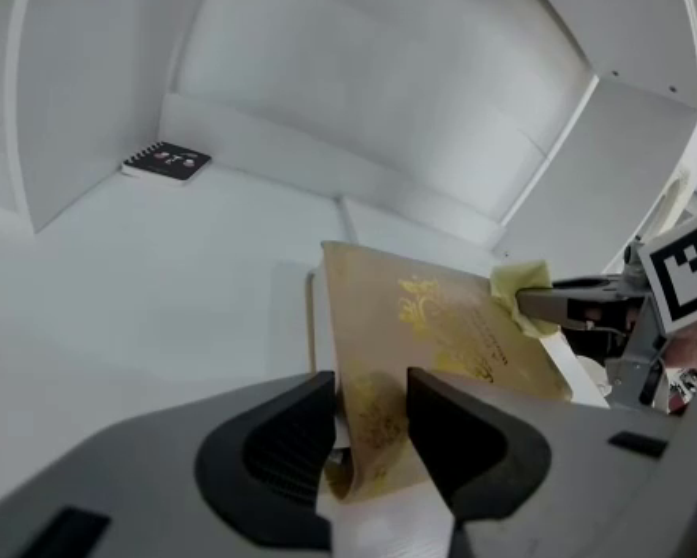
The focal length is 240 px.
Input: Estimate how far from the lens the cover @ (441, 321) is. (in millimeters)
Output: ~162 mm
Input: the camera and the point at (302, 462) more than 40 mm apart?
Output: yep
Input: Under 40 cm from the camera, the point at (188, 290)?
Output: yep
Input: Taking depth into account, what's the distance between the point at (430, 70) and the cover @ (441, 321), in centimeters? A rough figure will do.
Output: ~38 cm
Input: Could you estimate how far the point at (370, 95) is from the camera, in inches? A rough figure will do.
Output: ~12 in
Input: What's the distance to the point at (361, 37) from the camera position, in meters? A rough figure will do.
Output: ~0.24 m
